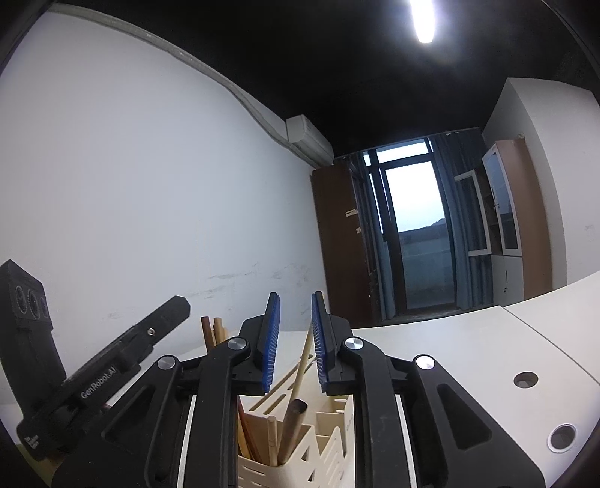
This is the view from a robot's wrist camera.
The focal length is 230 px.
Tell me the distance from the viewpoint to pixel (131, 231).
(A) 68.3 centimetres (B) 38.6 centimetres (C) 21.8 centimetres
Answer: (A)
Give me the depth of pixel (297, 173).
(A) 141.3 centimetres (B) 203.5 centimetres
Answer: (B)
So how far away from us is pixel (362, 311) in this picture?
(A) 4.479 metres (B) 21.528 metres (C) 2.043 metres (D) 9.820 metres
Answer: (C)
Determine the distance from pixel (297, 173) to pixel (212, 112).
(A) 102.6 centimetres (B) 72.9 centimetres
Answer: (A)
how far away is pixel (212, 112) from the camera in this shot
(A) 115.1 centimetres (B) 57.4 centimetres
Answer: (A)
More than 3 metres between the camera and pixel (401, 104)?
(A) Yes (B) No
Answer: (B)
